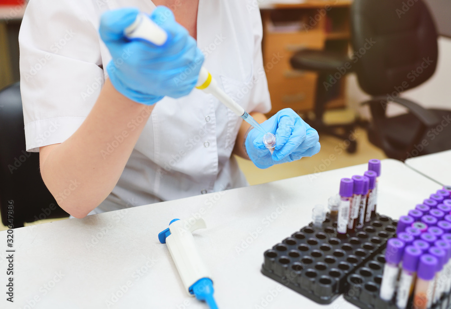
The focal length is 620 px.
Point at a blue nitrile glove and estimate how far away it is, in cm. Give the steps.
Position in the image: (150, 58)
Opposite edges: (100, 26), (194, 85)
Apparent size = √((194 − 100)² + (85 − 26)²) = 111 px
True size ≈ 14.4 cm
Distance from the camera = focal length × true size ÷ apparent size = 620 × 14.4 ÷ 111 = 80.4 cm
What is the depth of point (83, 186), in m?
0.991
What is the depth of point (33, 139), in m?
1.040
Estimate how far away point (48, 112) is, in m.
1.033
